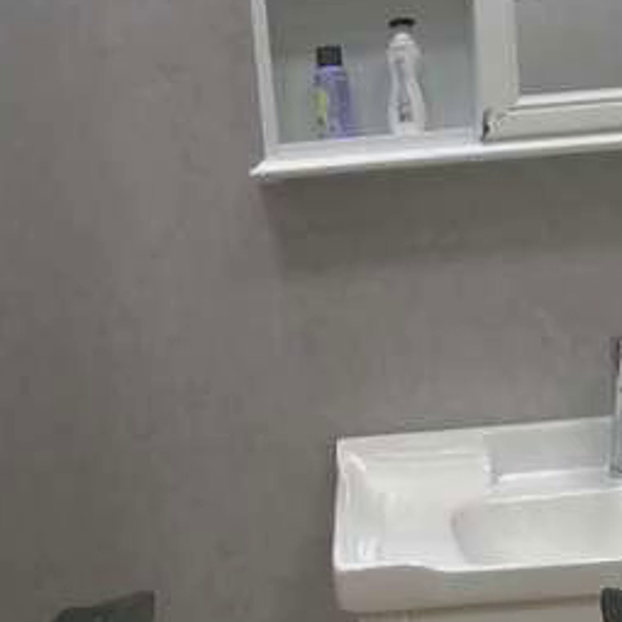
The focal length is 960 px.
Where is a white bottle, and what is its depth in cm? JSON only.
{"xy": [406, 101], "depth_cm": 122.9}
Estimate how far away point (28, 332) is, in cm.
136.6
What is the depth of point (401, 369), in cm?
135.9
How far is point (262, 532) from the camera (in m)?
1.402
